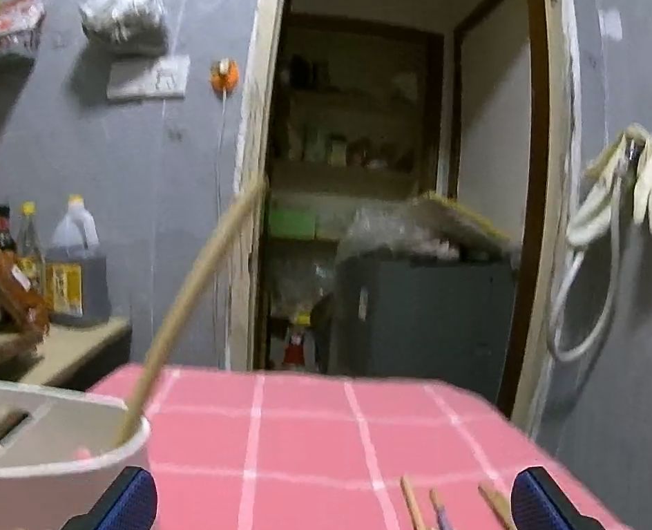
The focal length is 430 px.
Q: What is the depth value of pixel [291, 150] (meters)? Just the number.
A: 2.10
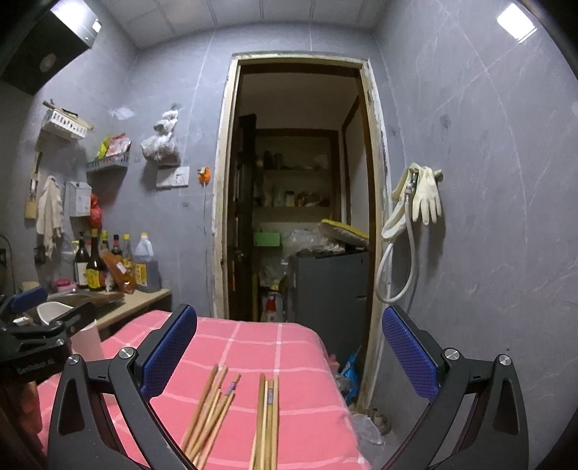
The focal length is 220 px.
Q: What is the depth value of pixel [275, 217] (meters)? Just the number.
A: 2.23
